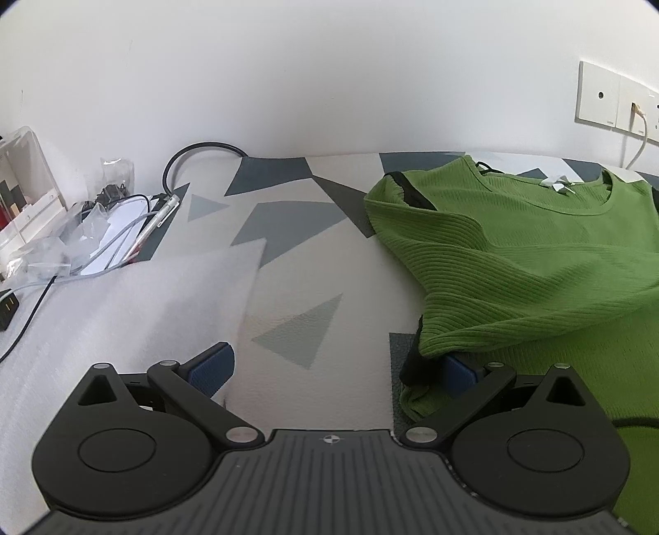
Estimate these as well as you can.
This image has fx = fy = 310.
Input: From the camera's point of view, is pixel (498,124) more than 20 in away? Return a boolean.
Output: False
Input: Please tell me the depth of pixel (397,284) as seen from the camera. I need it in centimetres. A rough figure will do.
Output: The camera is 20 cm from pixel (397,284).
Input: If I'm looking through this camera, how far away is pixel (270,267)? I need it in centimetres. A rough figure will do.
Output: Estimated at 23 cm.
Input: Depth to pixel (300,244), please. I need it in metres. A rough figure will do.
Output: I'd estimate 0.24 m.
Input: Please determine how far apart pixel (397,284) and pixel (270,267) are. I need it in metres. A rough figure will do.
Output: Roughly 0.09 m in a straight line.
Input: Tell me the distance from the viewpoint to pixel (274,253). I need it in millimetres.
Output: 238 mm, roughly.
